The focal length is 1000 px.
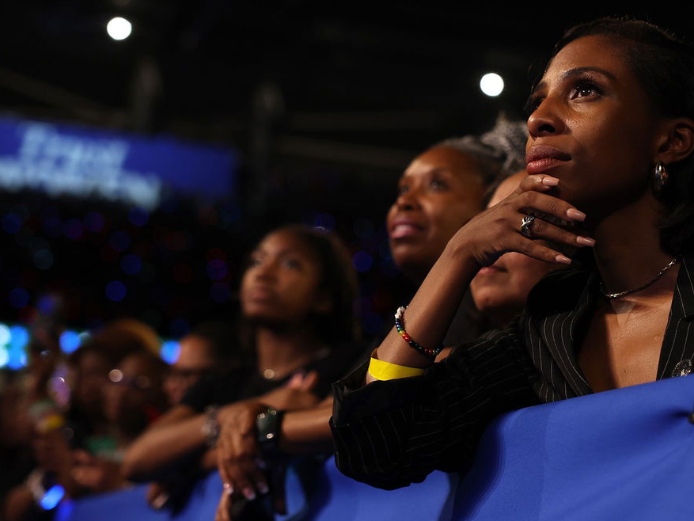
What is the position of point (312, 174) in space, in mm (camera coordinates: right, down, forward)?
(-353, -870, 10161)

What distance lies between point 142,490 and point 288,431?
39.4 inches

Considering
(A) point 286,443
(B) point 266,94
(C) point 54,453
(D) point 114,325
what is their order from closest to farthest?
(A) point 286,443 < (C) point 54,453 < (D) point 114,325 < (B) point 266,94

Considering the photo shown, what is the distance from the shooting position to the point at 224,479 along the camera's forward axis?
1.81 meters

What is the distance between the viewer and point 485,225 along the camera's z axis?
130 cm

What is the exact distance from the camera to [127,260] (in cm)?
955

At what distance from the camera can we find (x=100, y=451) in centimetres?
369

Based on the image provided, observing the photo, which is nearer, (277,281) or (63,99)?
(277,281)

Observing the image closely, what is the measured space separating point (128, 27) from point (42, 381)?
3.85m

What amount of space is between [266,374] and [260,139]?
7625 millimetres

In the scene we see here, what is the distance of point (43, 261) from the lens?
9.56m

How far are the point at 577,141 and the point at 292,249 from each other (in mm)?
1425

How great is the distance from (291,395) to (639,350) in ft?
2.91

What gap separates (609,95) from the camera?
4.35 feet

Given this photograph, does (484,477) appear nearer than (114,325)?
Yes

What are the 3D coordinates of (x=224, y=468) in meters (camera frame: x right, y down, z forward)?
(-0.22, 0.38, 1.81)

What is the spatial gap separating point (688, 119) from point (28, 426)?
3.17m

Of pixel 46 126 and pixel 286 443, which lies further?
pixel 46 126

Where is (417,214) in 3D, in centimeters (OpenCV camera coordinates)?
(15, -10, 213)

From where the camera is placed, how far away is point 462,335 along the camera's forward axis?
201cm

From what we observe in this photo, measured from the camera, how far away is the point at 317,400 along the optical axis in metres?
2.10

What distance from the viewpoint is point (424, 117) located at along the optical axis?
434 inches

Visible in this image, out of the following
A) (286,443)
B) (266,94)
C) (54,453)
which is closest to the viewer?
(286,443)
